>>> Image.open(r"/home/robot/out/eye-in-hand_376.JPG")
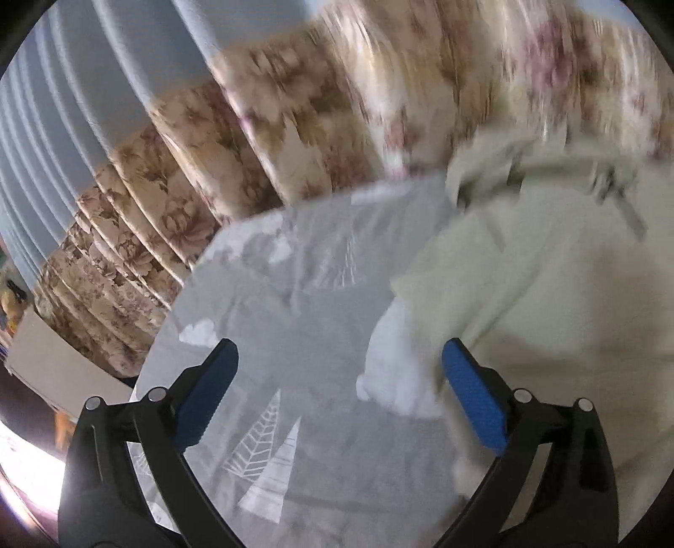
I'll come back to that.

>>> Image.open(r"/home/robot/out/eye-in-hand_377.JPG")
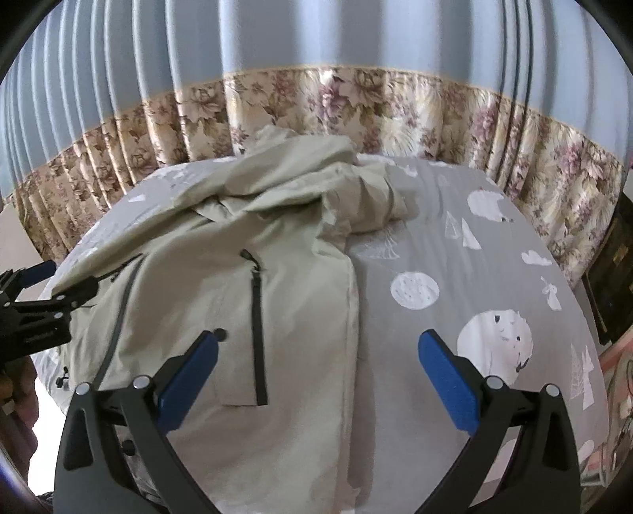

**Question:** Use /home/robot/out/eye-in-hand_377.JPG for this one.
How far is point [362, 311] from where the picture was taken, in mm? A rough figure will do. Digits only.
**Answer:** 243

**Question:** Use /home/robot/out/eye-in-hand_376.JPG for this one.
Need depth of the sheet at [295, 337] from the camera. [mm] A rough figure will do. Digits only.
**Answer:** 207

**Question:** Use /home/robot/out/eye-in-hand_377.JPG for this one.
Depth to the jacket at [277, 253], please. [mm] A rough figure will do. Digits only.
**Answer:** 305

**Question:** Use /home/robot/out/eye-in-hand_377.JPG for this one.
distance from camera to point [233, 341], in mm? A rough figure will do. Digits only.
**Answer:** 216

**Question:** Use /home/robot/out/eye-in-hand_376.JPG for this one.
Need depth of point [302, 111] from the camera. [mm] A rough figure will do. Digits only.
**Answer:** 335

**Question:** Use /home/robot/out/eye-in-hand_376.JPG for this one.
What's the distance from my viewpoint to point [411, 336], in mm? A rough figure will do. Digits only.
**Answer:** 171

